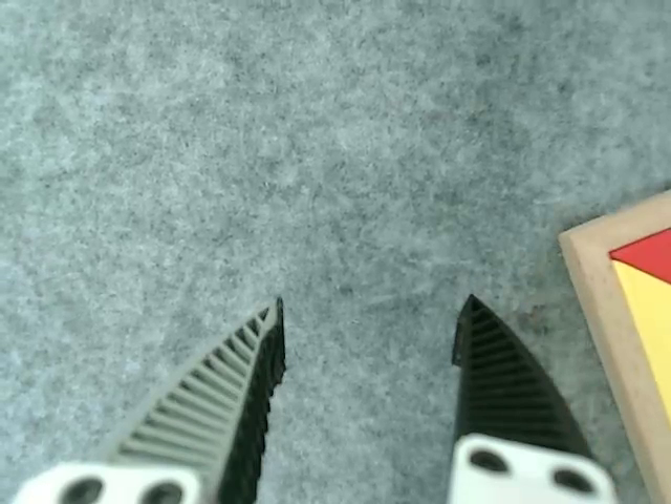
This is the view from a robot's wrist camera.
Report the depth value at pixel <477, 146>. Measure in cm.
15.5 cm
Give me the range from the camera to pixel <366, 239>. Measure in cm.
15.2 cm
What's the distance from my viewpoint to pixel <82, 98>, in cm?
14.8 cm
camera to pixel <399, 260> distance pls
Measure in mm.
153 mm
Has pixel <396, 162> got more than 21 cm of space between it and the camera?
no
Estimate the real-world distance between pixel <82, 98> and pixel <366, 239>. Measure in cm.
9.9 cm
